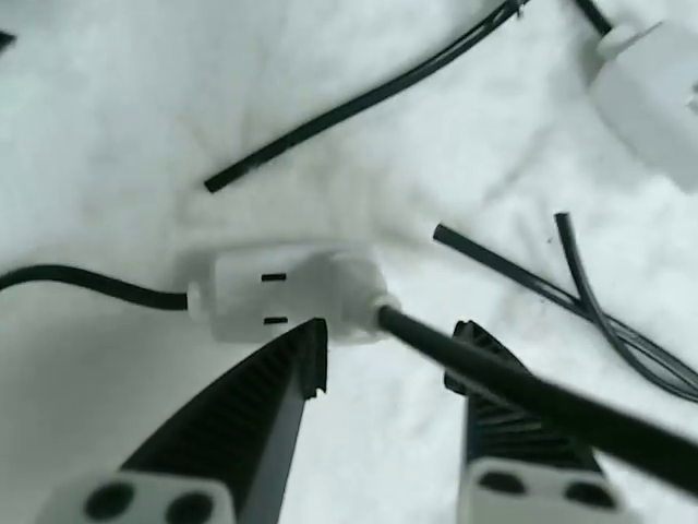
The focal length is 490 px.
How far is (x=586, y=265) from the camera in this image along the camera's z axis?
0.543 ft

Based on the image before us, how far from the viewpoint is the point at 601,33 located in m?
0.162

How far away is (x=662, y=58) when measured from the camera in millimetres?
147

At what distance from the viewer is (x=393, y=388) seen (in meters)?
0.160

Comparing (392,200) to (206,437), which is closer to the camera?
(206,437)

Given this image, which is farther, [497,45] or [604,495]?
[497,45]

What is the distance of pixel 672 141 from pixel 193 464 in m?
0.153

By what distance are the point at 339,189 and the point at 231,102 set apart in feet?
0.142

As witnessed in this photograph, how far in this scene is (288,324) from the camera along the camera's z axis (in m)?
0.142

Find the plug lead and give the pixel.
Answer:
[525, 394]

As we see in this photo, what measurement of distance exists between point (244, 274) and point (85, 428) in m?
0.071

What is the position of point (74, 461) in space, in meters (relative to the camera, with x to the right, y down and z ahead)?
(-0.088, 0.061, 0.152)

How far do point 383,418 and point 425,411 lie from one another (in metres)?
0.014

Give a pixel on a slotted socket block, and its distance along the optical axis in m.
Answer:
(263,299), 0.141 m

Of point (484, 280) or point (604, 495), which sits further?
point (484, 280)

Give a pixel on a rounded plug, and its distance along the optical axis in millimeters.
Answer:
[350, 286], 129 millimeters

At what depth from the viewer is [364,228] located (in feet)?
0.522

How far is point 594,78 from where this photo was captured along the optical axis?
6.51 inches

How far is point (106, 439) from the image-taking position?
0.500 ft

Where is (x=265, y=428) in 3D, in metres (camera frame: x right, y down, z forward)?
(-0.017, 0.031, 0.091)
